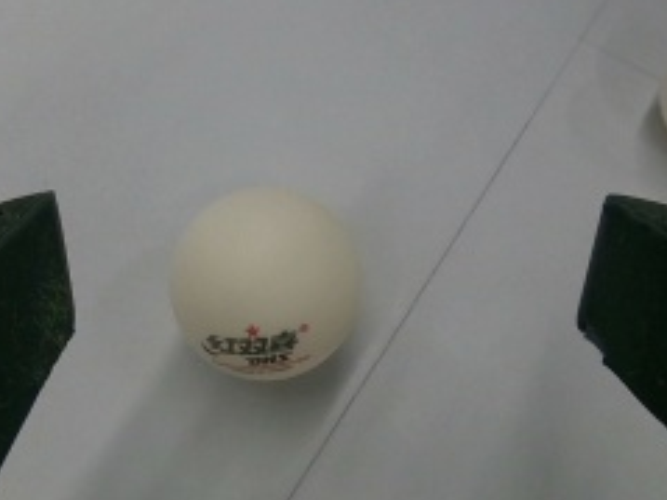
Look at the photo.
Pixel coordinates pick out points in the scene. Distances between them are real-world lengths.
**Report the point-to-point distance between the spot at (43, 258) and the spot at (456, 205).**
10.8 centimetres

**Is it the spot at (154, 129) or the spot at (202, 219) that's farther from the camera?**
the spot at (154, 129)

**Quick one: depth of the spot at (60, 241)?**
9.3 centimetres

